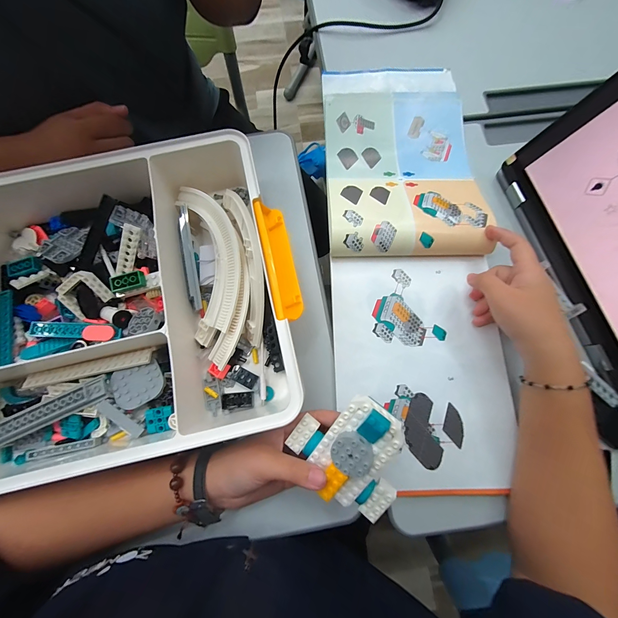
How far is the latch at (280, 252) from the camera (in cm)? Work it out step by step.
Opposite edges: (259, 198), (286, 319)
True span ≈ 12.4 cm
Span in pixels = sqrt((286 - 259)^2 + (319 - 198)^2) = 124 px
Focal length ≈ 280 px
Depth = focal length * true span / span in pixels = 280 * 12.4 / 124 = 28.0 cm
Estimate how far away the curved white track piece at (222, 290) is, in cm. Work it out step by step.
Opposite edges: (197, 189), (221, 370)
True span ≈ 20.1 cm
Span in pixels = sqrt((221 - 197)^2 + (370 - 189)^2) = 183 px
Depth = focal length * true span / span in pixels = 280 * 20.1 / 183 = 30.8 cm
